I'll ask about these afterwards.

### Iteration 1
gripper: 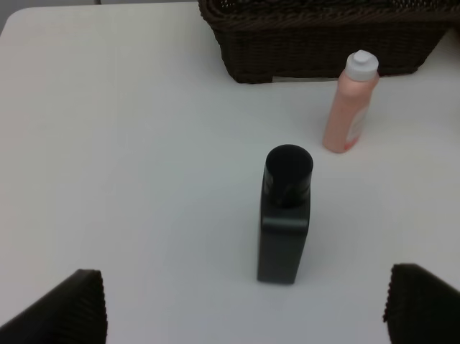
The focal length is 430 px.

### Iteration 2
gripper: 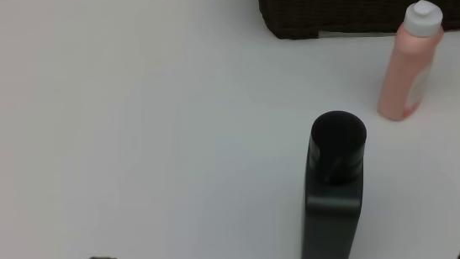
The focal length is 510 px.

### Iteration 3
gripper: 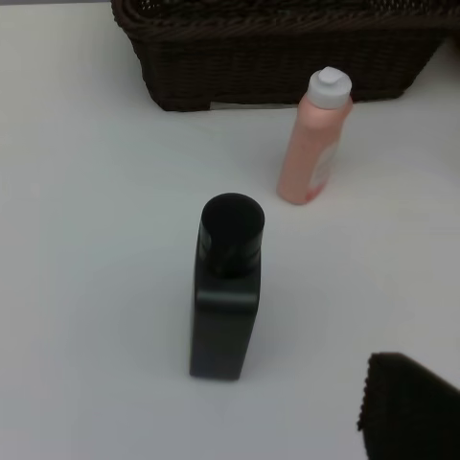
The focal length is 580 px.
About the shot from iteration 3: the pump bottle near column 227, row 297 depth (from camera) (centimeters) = 29
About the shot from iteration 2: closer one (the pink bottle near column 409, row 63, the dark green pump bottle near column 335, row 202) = dark green pump bottle
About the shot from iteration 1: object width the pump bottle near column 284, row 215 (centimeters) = 3
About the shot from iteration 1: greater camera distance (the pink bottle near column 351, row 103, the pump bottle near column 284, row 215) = pink bottle
